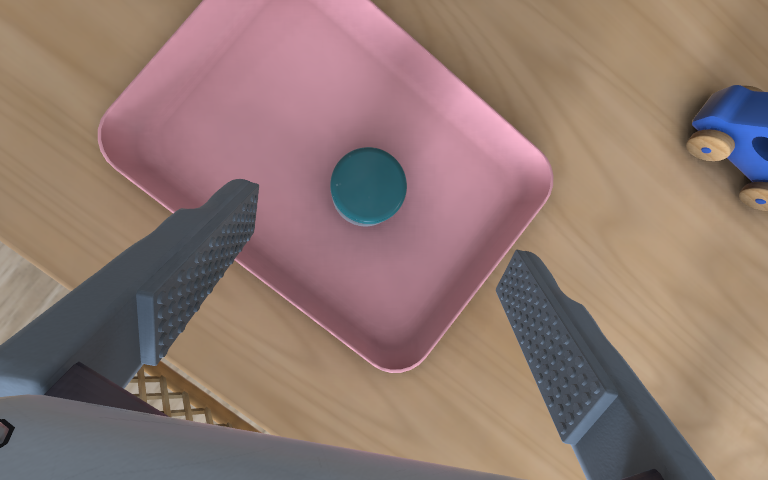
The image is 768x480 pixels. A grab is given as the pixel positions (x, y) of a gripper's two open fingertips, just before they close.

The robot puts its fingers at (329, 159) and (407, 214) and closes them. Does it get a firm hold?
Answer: Yes

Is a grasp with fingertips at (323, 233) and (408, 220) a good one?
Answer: No

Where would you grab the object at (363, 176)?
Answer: [[322, 168], [409, 212]]

